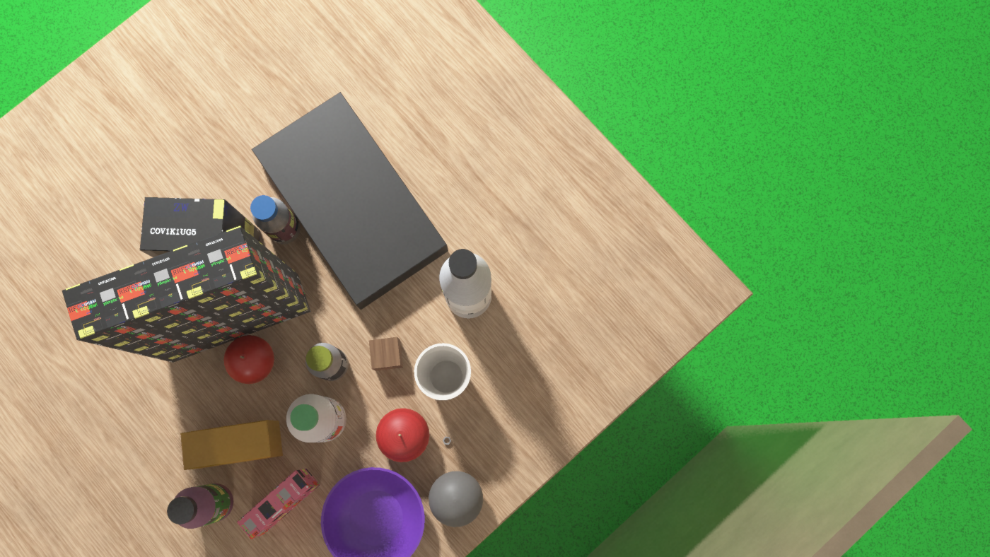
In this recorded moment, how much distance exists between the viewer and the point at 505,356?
1.201 meters

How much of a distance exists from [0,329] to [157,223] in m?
0.322

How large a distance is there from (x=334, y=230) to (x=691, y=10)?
1281 mm

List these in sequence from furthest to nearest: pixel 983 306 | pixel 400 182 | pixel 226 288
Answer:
pixel 983 306 → pixel 400 182 → pixel 226 288

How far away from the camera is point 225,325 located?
1.104 metres

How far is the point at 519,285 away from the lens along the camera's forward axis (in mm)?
1216

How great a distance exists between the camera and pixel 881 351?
2006 millimetres

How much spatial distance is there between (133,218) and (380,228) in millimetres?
335

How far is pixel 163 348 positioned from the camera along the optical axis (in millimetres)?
1098

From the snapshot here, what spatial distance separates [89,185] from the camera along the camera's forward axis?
1.238m

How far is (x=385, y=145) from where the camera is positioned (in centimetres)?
124.8

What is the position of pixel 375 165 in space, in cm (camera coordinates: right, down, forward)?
(-15.4, -14.5, 119.8)

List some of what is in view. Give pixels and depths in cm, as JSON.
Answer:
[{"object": "bottle", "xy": [327, 362], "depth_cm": 110.6}, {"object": "block", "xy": [385, 353], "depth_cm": 116.5}]

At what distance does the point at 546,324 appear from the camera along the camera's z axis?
120.8 cm

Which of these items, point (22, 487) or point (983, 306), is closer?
point (22, 487)

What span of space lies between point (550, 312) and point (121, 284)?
526 mm

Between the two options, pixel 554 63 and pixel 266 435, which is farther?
pixel 554 63

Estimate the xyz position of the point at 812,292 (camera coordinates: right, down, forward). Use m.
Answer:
(0.690, 0.032, 2.028)
